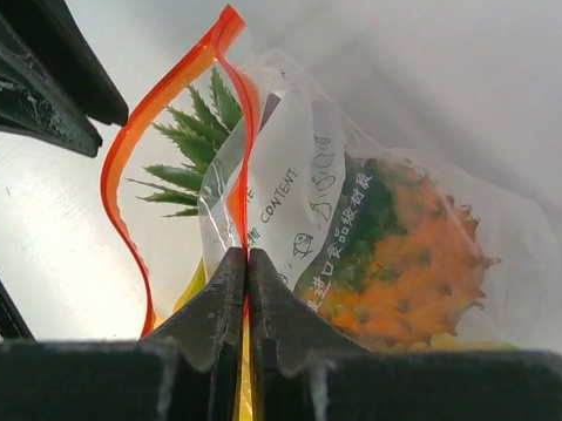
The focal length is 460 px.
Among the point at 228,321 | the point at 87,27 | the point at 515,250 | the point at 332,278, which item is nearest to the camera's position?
the point at 228,321

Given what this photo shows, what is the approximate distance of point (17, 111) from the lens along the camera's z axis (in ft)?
0.582

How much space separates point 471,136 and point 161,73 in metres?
0.241

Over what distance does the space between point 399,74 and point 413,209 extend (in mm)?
170

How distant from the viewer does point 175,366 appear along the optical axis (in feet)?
0.126

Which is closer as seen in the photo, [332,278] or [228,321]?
[228,321]

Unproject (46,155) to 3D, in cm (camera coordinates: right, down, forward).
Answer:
(-18.9, -4.4, 35.5)

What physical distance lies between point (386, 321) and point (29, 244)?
282mm

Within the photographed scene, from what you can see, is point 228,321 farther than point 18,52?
No

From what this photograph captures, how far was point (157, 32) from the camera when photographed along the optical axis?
362 mm

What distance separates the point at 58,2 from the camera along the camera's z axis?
0.179 meters

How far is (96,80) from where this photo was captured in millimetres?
191

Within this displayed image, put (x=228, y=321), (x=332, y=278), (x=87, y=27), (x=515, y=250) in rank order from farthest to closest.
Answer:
(x=87, y=27) > (x=515, y=250) > (x=332, y=278) > (x=228, y=321)

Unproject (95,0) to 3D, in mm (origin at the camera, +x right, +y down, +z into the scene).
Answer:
(-154, -175, 368)

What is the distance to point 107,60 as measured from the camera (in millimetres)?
361

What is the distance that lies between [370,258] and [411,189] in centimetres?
4.1

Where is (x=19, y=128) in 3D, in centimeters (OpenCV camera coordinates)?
(-10.8, -3.4, 18.2)

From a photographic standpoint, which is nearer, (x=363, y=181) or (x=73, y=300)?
(x=363, y=181)

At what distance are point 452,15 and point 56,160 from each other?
328 mm

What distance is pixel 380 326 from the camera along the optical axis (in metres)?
0.208

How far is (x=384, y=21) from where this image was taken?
14.02 inches

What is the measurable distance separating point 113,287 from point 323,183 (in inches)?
8.66

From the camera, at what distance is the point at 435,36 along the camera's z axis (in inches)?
13.90
